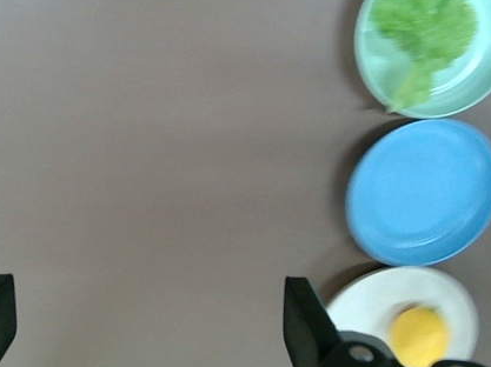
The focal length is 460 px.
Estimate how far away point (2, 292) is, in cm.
14.0
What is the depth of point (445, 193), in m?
0.587
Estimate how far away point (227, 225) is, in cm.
58.4
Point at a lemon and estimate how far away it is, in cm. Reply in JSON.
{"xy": [418, 333], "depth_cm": 59.7}
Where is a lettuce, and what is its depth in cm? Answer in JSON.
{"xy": [418, 9], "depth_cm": 52.2}
